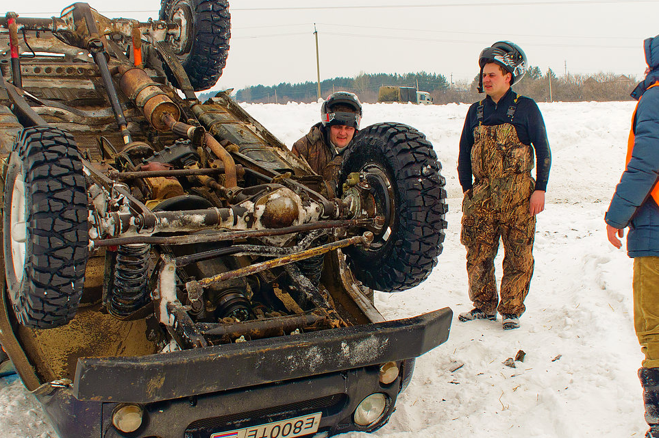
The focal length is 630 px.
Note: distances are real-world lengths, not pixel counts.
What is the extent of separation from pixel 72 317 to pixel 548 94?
32551 millimetres

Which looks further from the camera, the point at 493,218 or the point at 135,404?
the point at 493,218

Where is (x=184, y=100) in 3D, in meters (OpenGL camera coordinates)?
(-1.21, 0.99, -5.20)

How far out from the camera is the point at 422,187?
343cm

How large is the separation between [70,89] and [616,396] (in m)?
4.30

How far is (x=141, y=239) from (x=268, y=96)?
115 ft

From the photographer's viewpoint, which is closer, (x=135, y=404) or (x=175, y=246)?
(x=135, y=404)

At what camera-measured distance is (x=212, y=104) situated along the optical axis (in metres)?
5.33

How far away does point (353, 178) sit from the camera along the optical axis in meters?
3.76

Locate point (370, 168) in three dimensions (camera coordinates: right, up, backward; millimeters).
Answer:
(244, 307, -3769)

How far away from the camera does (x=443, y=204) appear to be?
349 cm

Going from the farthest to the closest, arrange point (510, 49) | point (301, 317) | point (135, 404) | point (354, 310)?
1. point (510, 49)
2. point (354, 310)
3. point (301, 317)
4. point (135, 404)

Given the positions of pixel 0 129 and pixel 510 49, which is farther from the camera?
pixel 510 49

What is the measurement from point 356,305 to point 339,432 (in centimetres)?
83

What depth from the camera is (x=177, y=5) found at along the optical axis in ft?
19.4

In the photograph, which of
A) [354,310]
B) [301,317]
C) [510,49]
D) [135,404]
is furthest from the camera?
[510,49]

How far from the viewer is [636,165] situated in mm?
2860

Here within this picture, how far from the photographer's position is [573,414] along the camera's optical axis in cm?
330

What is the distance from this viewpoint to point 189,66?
587cm

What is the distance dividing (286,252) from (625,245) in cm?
406

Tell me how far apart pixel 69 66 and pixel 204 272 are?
262 centimetres

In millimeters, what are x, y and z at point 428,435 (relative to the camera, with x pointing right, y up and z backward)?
(515, -1130, -3305)

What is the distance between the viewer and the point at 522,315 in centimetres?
490
